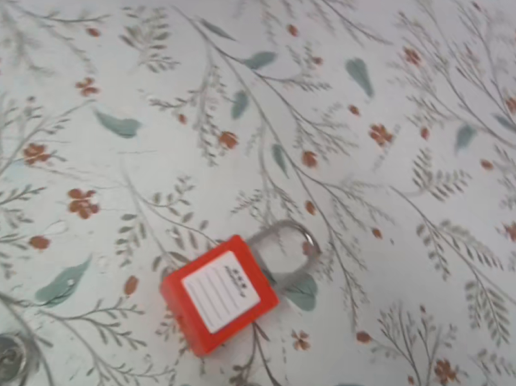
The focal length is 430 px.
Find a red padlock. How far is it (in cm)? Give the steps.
Position in the image: (218, 293)
Endpoints: (223, 243), (264, 313)
Size in the image = √((264 − 223)² + (313 − 243)²) = 81 px
Actual size ≈ 3.8 cm
Distance = focal length × actual size ÷ size in the image = 430 × 3.8 ÷ 81 = 20.2 cm
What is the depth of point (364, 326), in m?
0.240
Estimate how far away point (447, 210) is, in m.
0.284
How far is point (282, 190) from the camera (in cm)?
25.9
